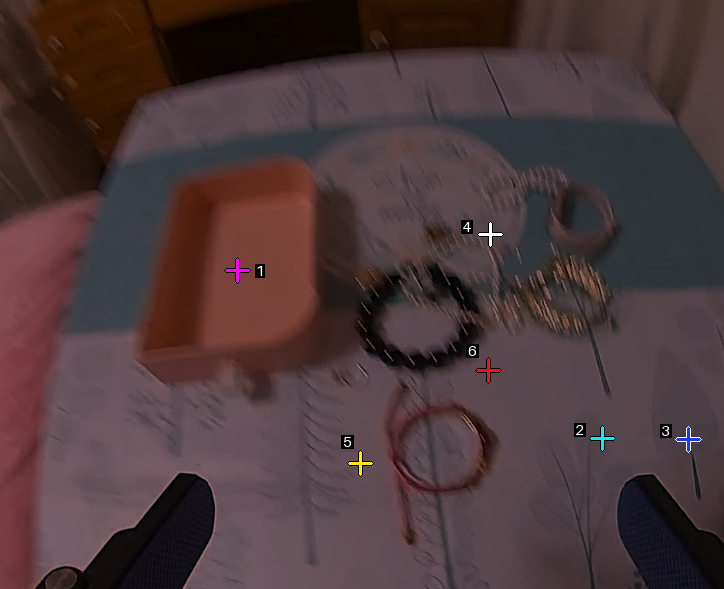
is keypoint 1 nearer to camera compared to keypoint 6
no
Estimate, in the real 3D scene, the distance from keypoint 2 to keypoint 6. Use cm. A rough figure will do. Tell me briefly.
Keypoint 2 and keypoint 6 sit about 9 cm from each other.
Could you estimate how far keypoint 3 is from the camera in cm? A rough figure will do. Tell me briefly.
Keypoint 3 appears at a camera distance of 28 cm.
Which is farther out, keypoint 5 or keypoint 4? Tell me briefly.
Checking keypoint 5 against keypoint 4, the farther from the camera turns out to be keypoint 4.
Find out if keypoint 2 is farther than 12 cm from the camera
yes
